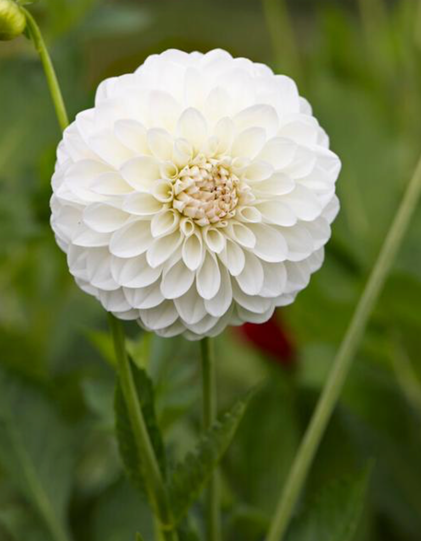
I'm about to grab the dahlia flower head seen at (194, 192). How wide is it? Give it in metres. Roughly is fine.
0.09
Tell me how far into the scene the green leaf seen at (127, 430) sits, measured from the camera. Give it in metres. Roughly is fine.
0.51
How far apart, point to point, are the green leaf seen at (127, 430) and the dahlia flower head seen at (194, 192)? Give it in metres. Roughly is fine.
0.10
